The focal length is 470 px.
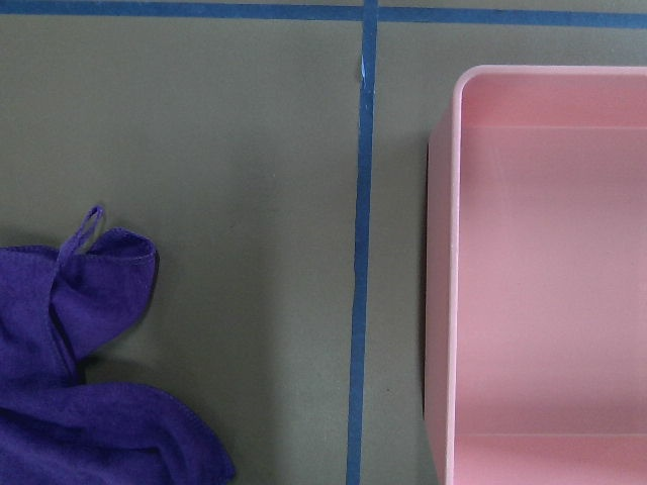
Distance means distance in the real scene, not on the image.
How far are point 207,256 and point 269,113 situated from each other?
111 mm

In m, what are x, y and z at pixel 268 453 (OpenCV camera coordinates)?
(-0.042, 0.157, 0.346)

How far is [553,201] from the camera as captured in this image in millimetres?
326

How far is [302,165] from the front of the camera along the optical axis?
332mm

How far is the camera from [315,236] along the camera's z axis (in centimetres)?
33.5

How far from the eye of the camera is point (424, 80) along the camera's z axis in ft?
1.072

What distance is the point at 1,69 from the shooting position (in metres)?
0.331

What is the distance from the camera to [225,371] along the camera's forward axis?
0.344 meters

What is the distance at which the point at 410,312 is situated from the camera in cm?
33.7

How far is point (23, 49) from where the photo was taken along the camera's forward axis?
0.330 meters

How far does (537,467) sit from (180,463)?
249mm

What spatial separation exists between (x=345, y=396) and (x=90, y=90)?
286 mm

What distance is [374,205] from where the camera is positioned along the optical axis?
33.3 centimetres

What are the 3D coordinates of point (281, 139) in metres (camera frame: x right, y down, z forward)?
(-0.031, -0.072, 0.331)

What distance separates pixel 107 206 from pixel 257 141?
11.8 cm

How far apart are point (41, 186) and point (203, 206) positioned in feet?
0.387

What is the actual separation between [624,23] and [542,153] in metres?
0.106

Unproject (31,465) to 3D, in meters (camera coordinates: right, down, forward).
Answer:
(-0.208, 0.159, 0.329)
